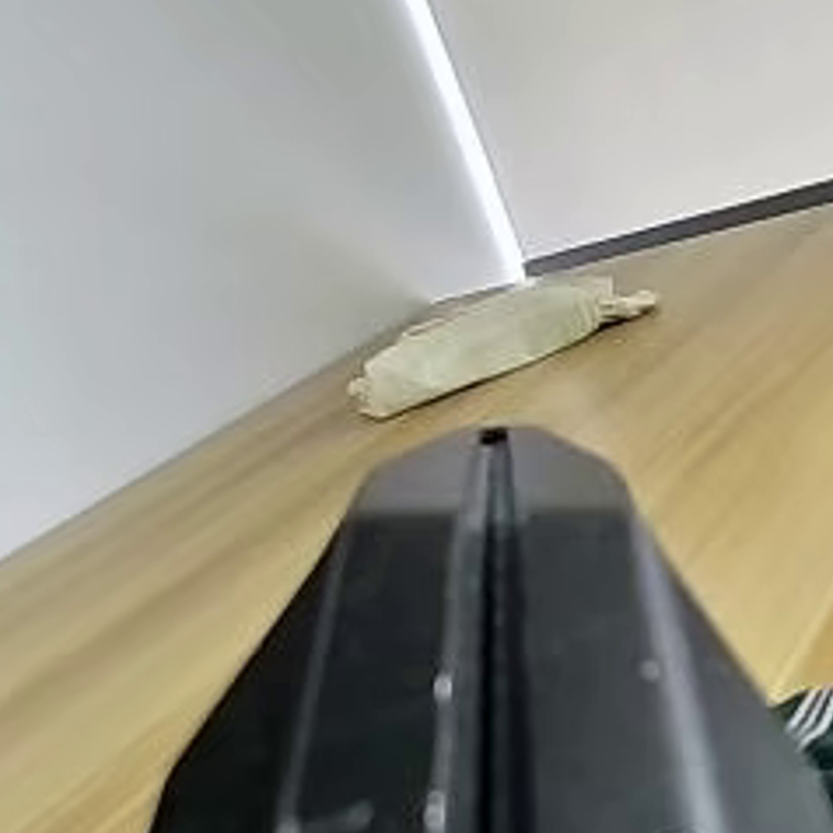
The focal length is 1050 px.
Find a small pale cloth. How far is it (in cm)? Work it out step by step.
Location: (540, 316)
Opposite edges: (352, 389), (614, 290)
Span in pixels = sqrt((614 - 352)^2 + (389 - 290)^2) = 280 px
Physical span ≈ 20.5 cm
Depth = focal length * physical span / span in pixels = 1050 * 20.5 / 280 = 76.9 cm
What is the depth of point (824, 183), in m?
0.921
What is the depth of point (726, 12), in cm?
90.8
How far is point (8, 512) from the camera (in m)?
0.735
